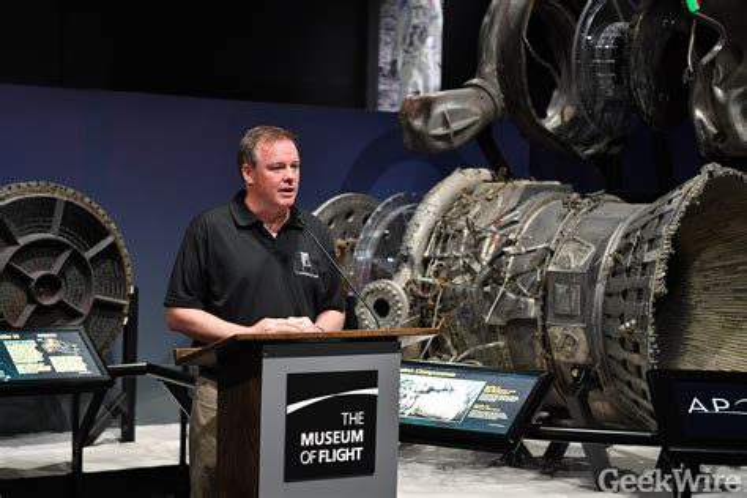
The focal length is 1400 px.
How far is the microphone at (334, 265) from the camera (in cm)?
444.9
